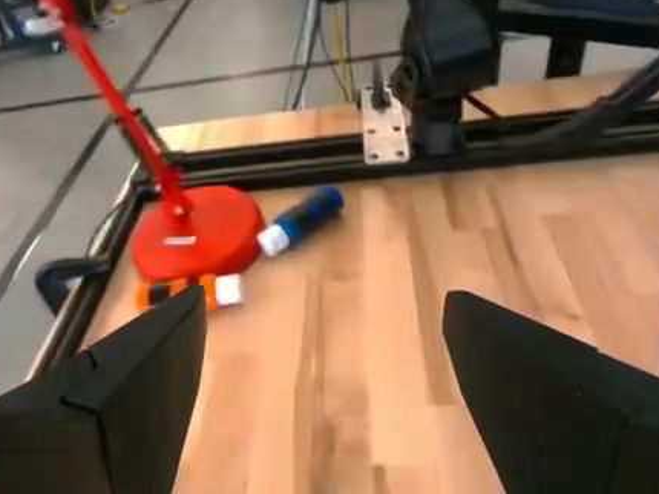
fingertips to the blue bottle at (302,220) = 40.0cm.
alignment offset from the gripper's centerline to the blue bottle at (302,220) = Right by 1.0cm / down by 11.6cm.
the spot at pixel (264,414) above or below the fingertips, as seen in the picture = Below.
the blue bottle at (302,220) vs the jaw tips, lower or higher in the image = Higher.
